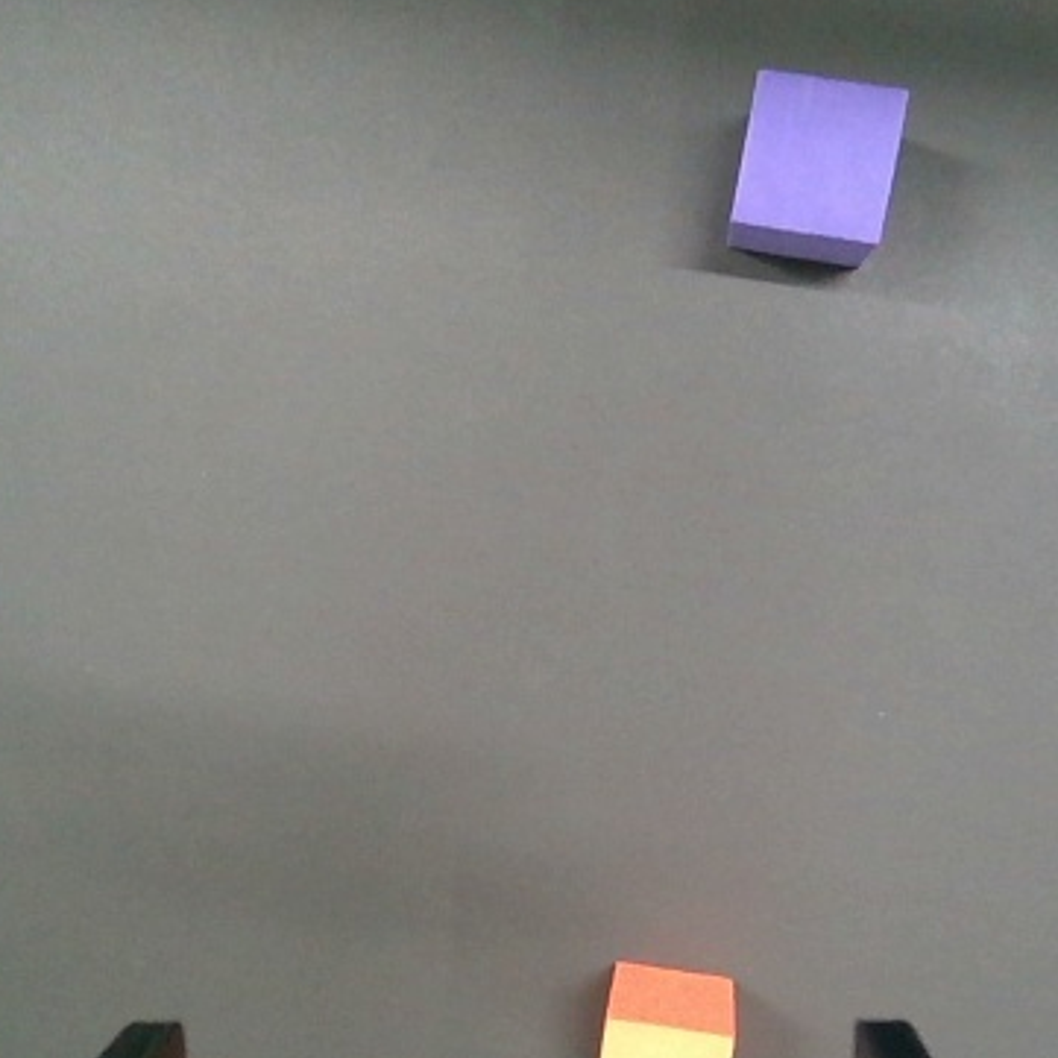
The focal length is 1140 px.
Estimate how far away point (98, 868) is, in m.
0.600
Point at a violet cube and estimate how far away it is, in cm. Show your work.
Location: (822, 145)
Edge pixels: (741, 154), (891, 181)
Size in the image = sqrt((891 - 741)^2 + (181 - 154)^2) = 152 px
Actual size ≈ 6.1 cm
Distance = focal length * actual size / size in the image = 1140 * 6.1 / 152 = 45.8 cm
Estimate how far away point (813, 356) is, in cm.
51.9
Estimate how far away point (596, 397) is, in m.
0.532
